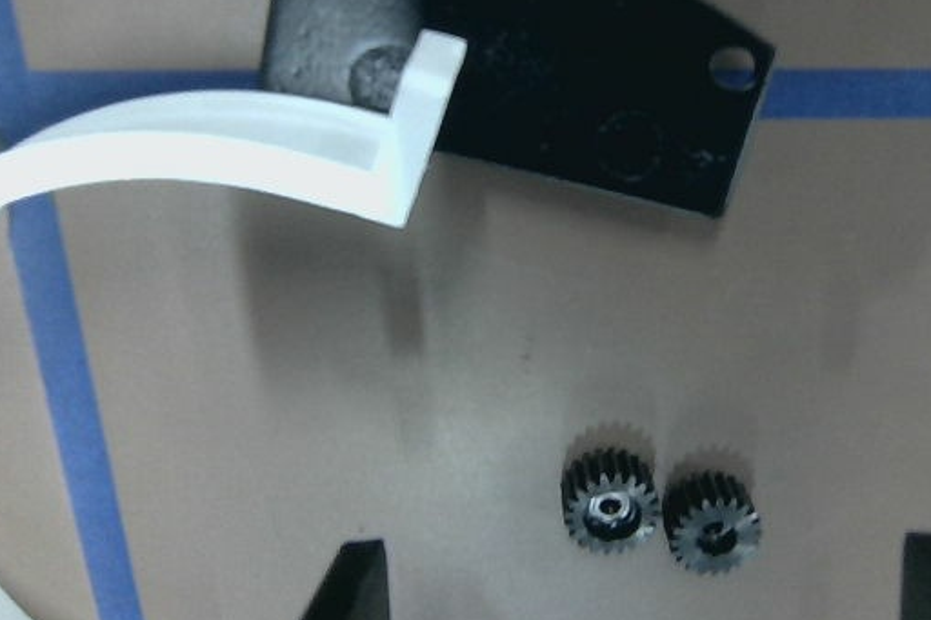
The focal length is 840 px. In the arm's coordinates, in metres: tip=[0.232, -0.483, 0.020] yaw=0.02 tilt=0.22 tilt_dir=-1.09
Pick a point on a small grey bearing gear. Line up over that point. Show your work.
Small grey bearing gear: pixel (611, 506)
Where the gripper would land: (616, 470)
Gap right in the image ≈ -0.001 m
Gap up in the image ≈ -0.011 m
Image right, in the arm's axes = (cos(yaw), sin(yaw)) = (cos(0.02), sin(0.02)) = (1.000, 0.020)
Image up, in the arm's axes = (-sin(yaw), cos(yaw)) = (-0.020, 1.000)
Move = gap right × image right + gap up × image up = -0.001 × (1.000, 0.020) + (-0.011) × (-0.020, 1.000) = (-0.001, -0.011) m
Target = tip + move = (0.232, -0.483) + (-0.001, -0.011) = (0.231, -0.494) m
Distance to move = √((-0.001)² + (-0.011)²) = 0.011 m
Lined up before moving (within 0.02 m)? 0.011 < 0.02, so yes
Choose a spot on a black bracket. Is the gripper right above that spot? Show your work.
Black bracket: pixel (602, 79)
Where the gripper would land: (616, 470)
Gap right in the image ≈ -0.003 m
Gap up in the image ≈ 0.087 m
Image right, in the arm's axes = (cos(yaw), sin(yaw)) = (cos(0.02), sin(0.02)) = (1.000, 0.020)
Image up, in the arm's axes = (-sin(yaw), cos(yaw)) = (-0.020, 1.000)
Move = gap right × image right + gap up × image up = -0.003 × (1.000, 0.020) + 0.087 × (-0.020, 1.000) = (-0.005, 0.087) m
Target = tip + move = (0.232, -0.483) + (-0.005, 0.087) = (0.227, -0.396) m
Distance to move = √((-0.005)² + 0.087²) = 0.087 m
Lined up (within 0.02 m)? 0.087 ≥ 0.02, so no
